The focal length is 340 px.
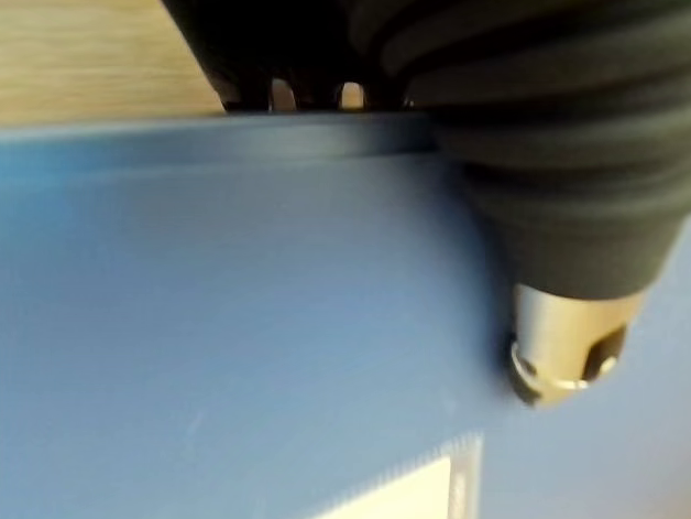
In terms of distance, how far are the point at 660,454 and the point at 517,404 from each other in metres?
0.083

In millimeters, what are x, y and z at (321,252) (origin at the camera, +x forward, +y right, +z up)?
(73, -5, 1)

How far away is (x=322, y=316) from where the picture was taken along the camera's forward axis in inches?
2.94

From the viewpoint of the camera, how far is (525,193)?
0.065 m

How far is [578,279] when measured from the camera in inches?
2.73

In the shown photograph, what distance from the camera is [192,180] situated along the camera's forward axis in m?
0.065

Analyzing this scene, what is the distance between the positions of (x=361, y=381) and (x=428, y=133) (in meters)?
0.058

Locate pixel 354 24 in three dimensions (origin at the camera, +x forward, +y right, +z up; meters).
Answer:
(0.067, 0.002, 0.043)

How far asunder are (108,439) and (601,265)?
98 millimetres

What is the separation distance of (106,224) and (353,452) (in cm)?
7.0

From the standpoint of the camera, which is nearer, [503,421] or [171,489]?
[171,489]

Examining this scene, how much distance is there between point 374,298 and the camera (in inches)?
3.07

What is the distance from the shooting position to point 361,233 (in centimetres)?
7.6

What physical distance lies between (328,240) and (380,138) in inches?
0.95

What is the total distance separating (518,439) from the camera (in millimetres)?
99

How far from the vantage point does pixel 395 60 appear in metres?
0.067

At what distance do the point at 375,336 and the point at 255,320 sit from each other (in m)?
0.027

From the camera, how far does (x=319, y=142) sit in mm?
71

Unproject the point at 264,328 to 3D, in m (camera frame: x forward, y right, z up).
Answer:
(0.071, -0.017, -0.014)

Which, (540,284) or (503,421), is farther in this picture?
(503,421)
